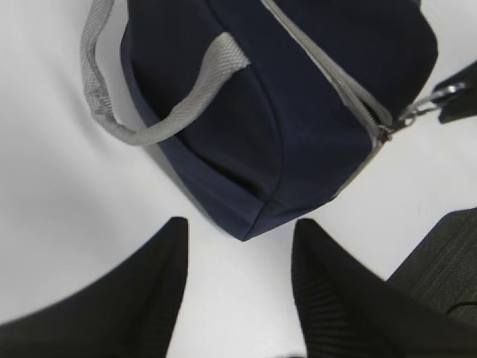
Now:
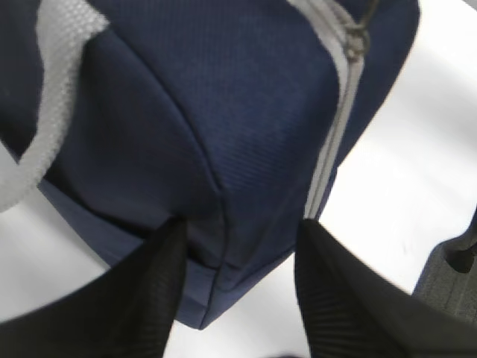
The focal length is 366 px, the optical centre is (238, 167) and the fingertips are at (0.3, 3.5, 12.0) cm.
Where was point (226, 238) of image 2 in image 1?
[277, 188]
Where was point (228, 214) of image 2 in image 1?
[283, 177]
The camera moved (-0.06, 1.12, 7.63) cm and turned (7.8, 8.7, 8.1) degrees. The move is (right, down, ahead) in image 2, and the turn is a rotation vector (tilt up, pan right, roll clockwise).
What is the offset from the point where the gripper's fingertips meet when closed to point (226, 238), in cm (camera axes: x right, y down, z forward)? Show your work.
Match in image 1: (277, 188)
Lens distortion: small
Without the rotation = (277, 188) rotated by (-7.8, -8.7, -8.1) degrees = (228, 237)
Shift in x = 228 - 226 = 2 px, too small to triangulate
Depth ≈ 11.2 cm
Right of the camera = (x - centre x) · depth / focal length = (226 - 238) · 11.2 / 366 = -0.4 cm
Down from the camera = (y - centre y) · depth / focal length = (238 - 167) · 11.2 / 366 = 2.2 cm
Offset = (right, down, depth) - fingertips = (-0.4, 2.2, 11.2) - (0.3, 3.5, 12.0) = (-0.7, -1.3, -0.8) cm
If I closed now, would that point be between the fingertips? maybe
